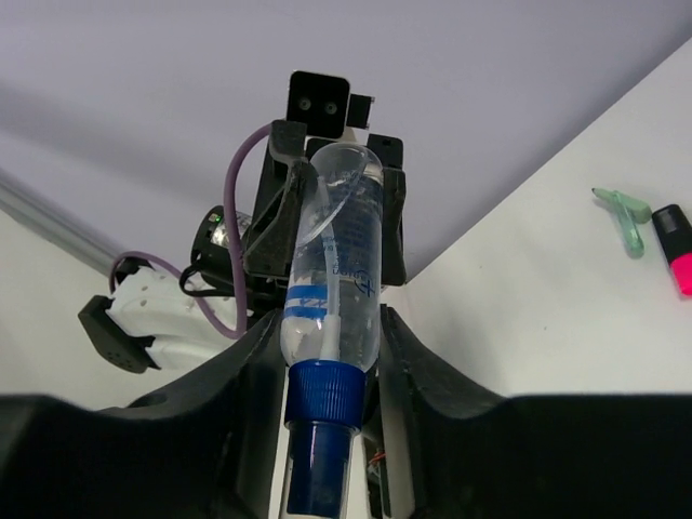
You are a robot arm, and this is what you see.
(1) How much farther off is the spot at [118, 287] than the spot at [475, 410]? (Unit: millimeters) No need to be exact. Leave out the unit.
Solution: 394
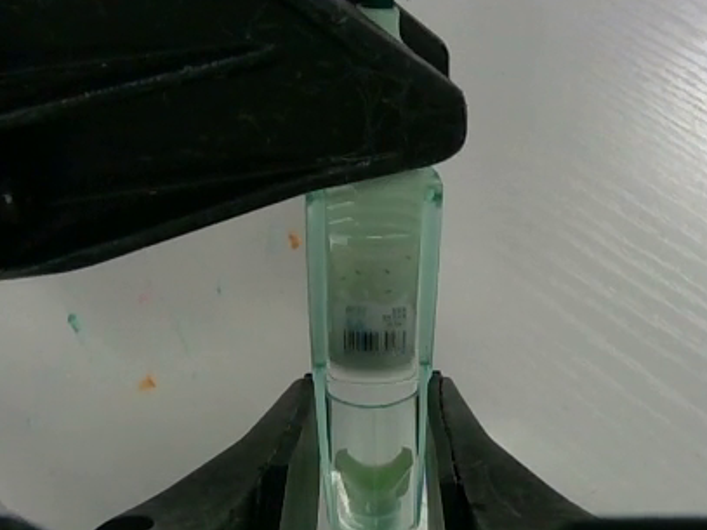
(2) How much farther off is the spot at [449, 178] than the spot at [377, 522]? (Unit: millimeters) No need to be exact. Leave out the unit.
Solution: 55
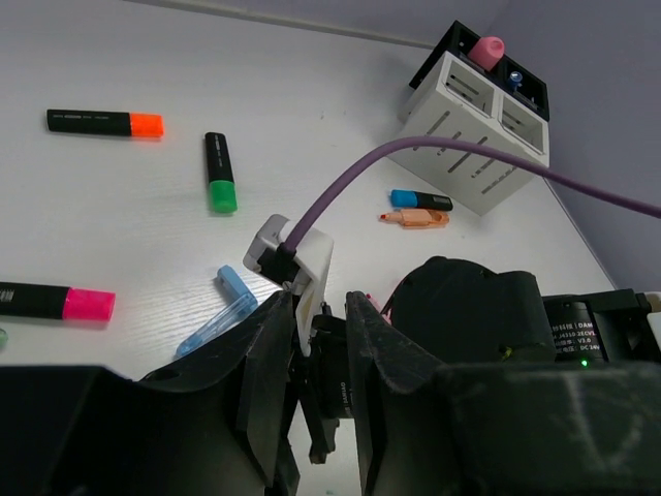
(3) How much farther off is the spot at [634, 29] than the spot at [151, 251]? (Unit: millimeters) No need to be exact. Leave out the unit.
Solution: 289
